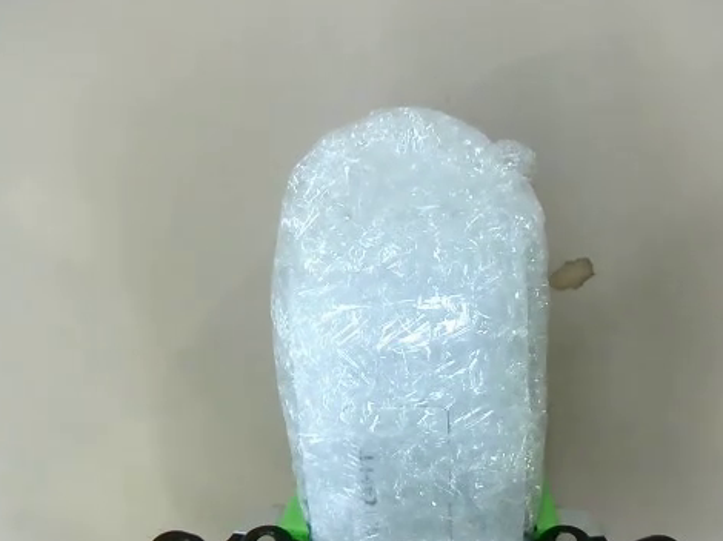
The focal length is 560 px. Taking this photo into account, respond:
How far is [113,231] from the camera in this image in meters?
0.221

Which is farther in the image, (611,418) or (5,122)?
(5,122)

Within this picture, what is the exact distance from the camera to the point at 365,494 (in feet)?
0.332

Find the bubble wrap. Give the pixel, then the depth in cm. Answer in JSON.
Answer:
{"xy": [416, 331], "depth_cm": 9.7}

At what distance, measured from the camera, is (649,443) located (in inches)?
7.02

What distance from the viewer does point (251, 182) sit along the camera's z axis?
0.203 metres

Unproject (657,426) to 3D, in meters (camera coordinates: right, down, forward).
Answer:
(0.107, 0.055, 0.177)

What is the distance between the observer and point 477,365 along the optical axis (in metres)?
0.096

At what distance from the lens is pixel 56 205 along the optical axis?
22.8 centimetres

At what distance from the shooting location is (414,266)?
0.316 feet

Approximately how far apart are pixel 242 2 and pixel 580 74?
0.128 metres

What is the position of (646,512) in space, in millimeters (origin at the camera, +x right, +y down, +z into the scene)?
(109, 92, 180)

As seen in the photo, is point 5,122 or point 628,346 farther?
point 5,122

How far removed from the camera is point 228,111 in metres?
0.203

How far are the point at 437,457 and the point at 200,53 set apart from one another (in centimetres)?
17.7

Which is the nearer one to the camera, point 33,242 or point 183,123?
point 183,123

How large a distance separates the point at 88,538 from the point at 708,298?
30.8 cm

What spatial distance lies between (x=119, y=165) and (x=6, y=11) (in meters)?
0.125
